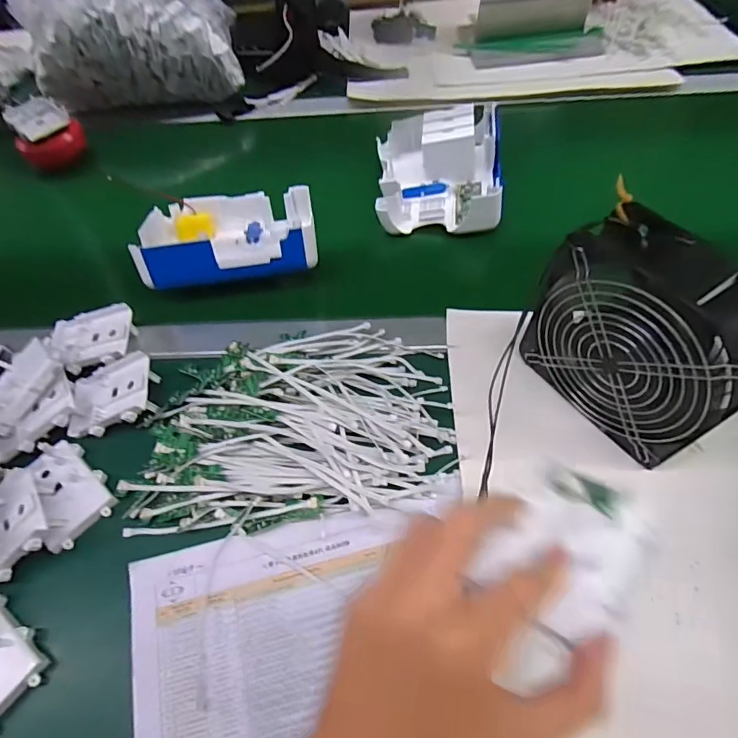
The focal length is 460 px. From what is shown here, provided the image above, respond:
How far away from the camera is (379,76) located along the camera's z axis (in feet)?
2.455

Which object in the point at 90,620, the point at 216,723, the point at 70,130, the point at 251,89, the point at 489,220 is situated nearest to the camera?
the point at 216,723

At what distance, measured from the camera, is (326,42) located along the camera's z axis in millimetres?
776

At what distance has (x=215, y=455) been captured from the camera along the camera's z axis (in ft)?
1.215

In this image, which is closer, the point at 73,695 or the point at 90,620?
the point at 73,695

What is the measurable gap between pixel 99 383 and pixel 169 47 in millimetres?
497

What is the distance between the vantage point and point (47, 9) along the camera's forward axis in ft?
2.036

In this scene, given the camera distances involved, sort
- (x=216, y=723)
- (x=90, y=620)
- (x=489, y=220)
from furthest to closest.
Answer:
(x=489, y=220) → (x=90, y=620) → (x=216, y=723)

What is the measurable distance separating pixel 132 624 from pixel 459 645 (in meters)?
0.270

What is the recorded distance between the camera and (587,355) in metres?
0.372

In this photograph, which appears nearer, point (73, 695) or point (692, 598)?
point (73, 695)

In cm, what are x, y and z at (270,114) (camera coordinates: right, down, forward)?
(-14.9, -37.3, 71.2)

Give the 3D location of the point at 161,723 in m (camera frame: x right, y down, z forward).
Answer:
(-0.139, 0.237, 0.278)

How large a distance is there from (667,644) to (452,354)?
0.280 metres

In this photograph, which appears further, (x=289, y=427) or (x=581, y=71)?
(x=581, y=71)

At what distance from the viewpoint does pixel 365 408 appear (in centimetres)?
39.3

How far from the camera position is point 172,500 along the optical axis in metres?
0.353

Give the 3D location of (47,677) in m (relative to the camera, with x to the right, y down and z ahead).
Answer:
(-0.230, 0.221, 0.296)

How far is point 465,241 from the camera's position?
561 millimetres

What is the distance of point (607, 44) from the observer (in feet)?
2.512

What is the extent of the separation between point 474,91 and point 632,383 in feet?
1.863
